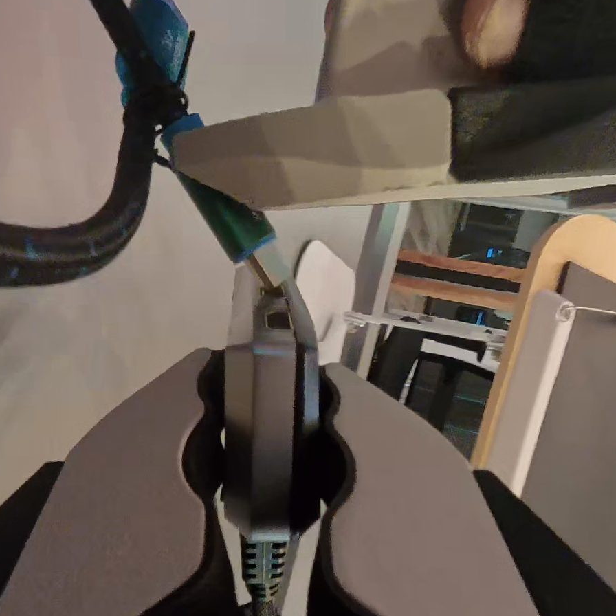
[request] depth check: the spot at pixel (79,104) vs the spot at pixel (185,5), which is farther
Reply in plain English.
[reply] Between the spot at pixel (185,5) and the spot at pixel (79,104), the one that lies farther from the camera is the spot at pixel (185,5).
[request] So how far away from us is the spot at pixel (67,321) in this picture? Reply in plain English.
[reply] The depth of the spot at pixel (67,321) is 0.196 meters.
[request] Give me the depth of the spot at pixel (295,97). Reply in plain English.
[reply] The range from the camera to the spot at pixel (295,97) is 0.354 meters.
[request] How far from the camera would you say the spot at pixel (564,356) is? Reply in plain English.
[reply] The estimated depth of the spot at pixel (564,356) from the camera is 0.402 meters.
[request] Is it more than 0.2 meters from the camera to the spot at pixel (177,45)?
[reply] no
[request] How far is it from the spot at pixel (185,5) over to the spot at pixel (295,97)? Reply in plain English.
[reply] Measured point to point, the spot at pixel (185,5) and the spot at pixel (295,97) are 0.122 meters apart.
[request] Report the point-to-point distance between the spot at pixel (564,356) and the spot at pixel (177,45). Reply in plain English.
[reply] The spot at pixel (177,45) lies at a distance from the spot at pixel (564,356) of about 0.351 meters.
